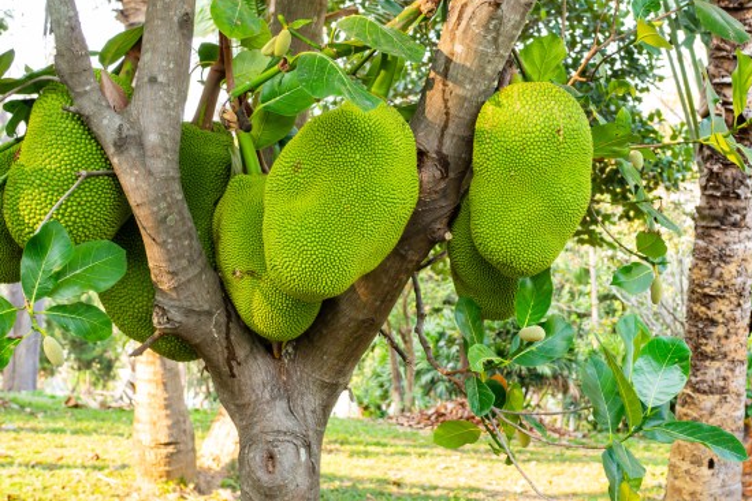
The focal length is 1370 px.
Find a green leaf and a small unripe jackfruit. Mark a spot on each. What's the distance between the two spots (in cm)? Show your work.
Green leaf: pixel (703, 437), depth ≈ 223.1 cm
Small unripe jackfruit: pixel (529, 176), depth ≈ 227.3 cm
Difference across the image ≈ 51.0 cm
Depth difference = 227.3 - 223.1 = 4.2 cm
Distance = √(difference across the image² + depth difference²) = √(51.0² + 4.2²) = 51.2 cm
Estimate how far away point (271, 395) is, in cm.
238.9
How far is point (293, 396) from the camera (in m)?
2.417
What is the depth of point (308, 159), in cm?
221.8
